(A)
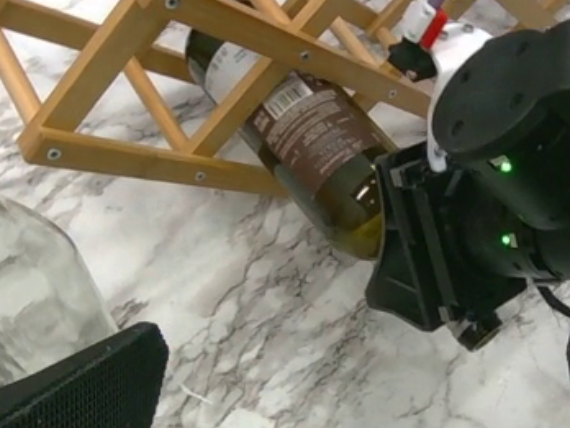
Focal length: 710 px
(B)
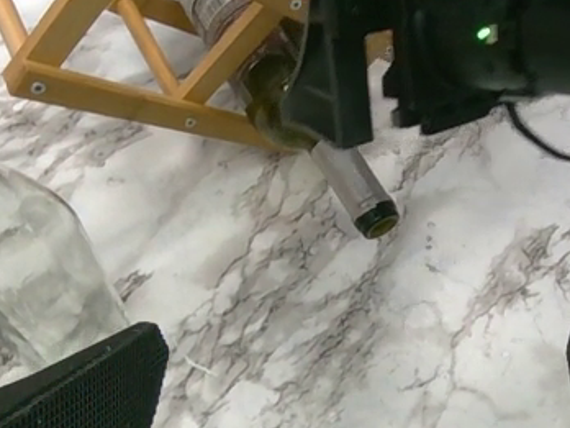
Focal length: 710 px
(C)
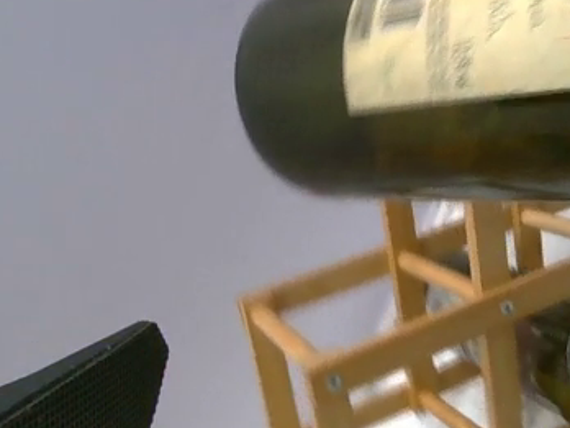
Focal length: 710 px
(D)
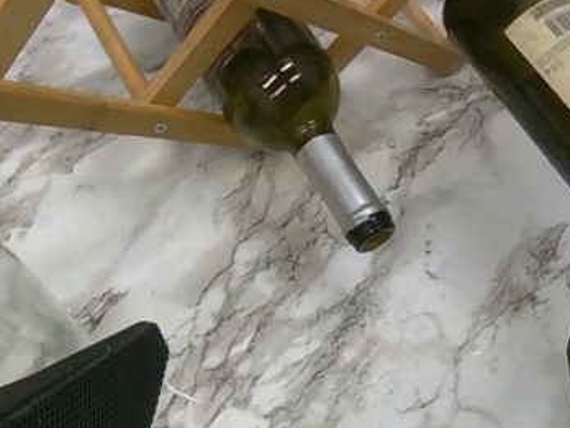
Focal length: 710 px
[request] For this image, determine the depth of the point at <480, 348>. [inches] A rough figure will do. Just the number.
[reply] 18
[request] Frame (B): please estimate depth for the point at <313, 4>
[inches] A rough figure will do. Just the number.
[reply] 13
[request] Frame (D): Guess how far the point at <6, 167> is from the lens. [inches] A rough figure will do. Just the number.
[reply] 21
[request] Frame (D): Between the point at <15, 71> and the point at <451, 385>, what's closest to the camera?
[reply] point at <451, 385>
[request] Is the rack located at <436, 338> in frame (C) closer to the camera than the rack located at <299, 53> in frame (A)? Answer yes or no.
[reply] yes
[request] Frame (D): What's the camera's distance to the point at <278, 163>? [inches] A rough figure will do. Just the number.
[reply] 20
